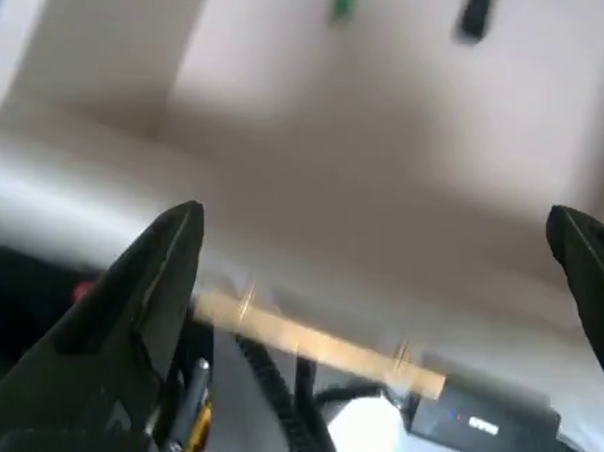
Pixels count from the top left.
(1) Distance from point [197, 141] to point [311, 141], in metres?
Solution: 0.088
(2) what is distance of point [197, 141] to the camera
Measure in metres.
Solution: 0.361
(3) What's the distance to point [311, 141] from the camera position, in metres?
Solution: 0.352
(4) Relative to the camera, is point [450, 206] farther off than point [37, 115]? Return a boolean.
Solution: True
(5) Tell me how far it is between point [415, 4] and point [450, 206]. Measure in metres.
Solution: 0.160
